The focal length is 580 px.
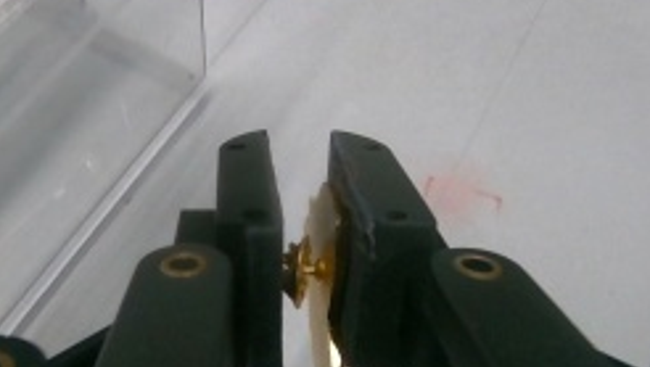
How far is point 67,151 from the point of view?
18.2cm

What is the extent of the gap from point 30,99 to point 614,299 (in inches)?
7.79

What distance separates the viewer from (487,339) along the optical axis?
0.068 metres

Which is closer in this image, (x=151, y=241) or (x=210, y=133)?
(x=151, y=241)

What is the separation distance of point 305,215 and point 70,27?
11.5 centimetres

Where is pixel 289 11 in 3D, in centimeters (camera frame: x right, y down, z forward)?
(-1.4, -6.4, 22.2)

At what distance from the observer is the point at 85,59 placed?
202 mm

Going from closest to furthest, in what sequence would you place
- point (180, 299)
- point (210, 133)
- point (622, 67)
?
point (180, 299) → point (210, 133) → point (622, 67)

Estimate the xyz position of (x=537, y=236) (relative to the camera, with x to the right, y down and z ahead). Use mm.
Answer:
(65, 17, 185)

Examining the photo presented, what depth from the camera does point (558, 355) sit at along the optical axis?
6.6cm

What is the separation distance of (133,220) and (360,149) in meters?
0.093

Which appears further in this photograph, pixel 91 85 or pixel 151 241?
pixel 91 85

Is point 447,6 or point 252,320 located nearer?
point 252,320

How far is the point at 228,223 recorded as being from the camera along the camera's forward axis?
0.286 feet

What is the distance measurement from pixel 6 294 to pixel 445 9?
18.4 centimetres

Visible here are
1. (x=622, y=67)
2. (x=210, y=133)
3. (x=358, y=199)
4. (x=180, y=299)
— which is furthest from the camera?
(x=622, y=67)

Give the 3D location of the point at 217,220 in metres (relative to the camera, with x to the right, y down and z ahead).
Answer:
(-0.017, 0.006, 0.088)

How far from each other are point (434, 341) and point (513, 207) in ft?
0.381

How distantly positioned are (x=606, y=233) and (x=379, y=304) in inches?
5.00

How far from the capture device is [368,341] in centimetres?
9.0

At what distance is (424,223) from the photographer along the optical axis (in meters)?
0.087

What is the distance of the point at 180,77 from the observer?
20.2cm

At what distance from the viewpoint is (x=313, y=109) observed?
20.1 cm
